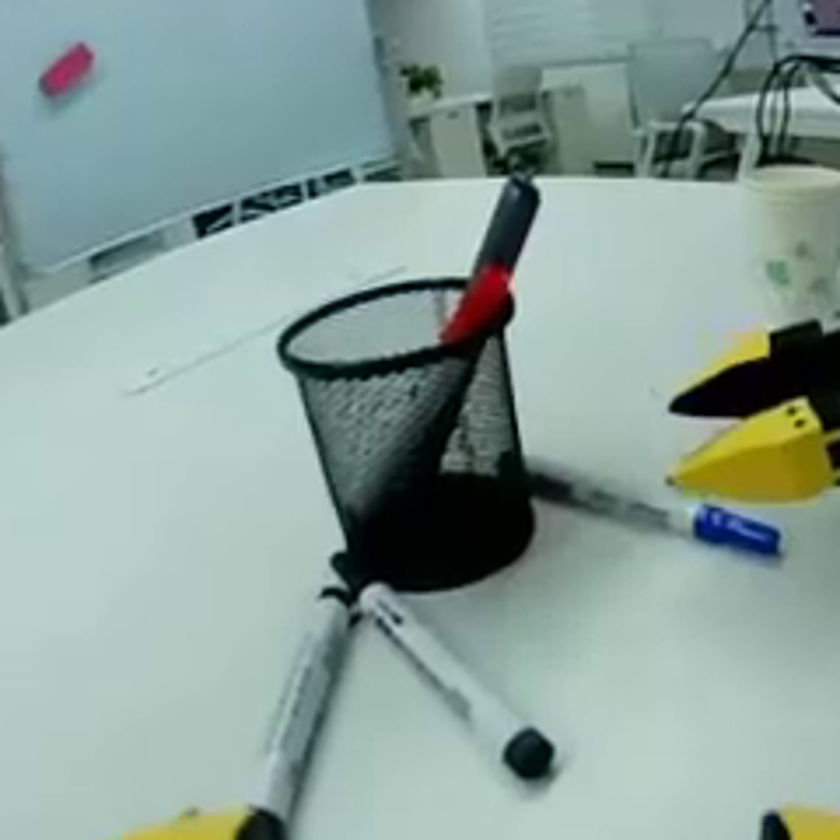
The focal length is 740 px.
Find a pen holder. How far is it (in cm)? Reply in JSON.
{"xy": [411, 414], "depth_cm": 24.2}
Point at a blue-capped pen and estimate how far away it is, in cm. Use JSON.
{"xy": [708, 523], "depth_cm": 27.5}
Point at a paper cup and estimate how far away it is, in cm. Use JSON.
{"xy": [792, 204], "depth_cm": 40.8}
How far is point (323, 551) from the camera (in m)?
0.313
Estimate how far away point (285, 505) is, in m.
0.351
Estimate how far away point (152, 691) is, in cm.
24.7
